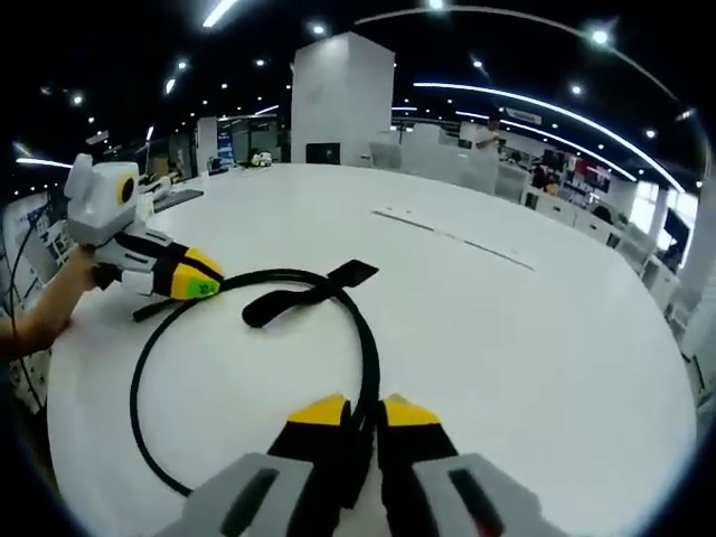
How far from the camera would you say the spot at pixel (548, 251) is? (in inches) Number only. 13.5
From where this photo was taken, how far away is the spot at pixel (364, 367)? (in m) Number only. 0.142
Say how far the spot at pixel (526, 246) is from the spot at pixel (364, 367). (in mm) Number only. 376
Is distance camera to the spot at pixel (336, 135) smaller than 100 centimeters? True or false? False.
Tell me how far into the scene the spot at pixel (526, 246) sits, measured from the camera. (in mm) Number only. 343
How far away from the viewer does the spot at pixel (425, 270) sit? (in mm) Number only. 252
